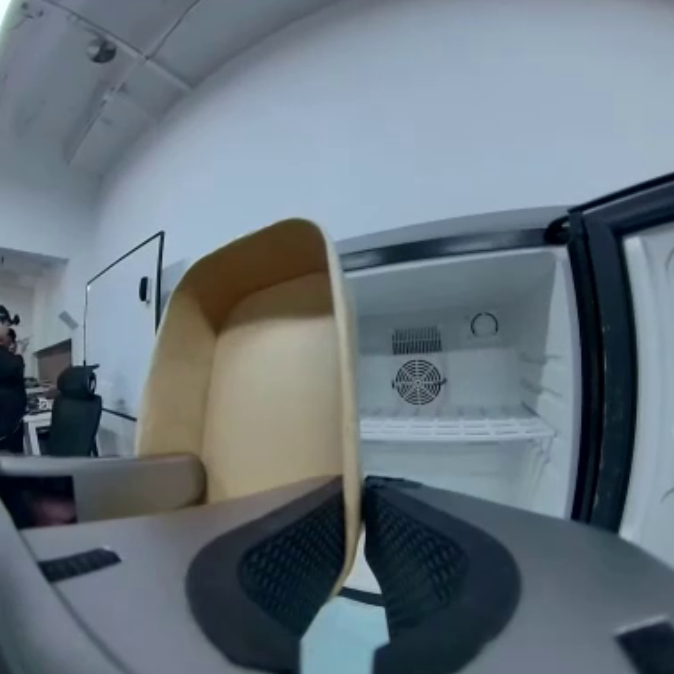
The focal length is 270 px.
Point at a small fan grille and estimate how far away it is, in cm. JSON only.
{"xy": [418, 382], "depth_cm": 46.7}
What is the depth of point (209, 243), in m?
1.08
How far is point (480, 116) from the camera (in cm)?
67.5
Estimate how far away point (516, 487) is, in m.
0.41
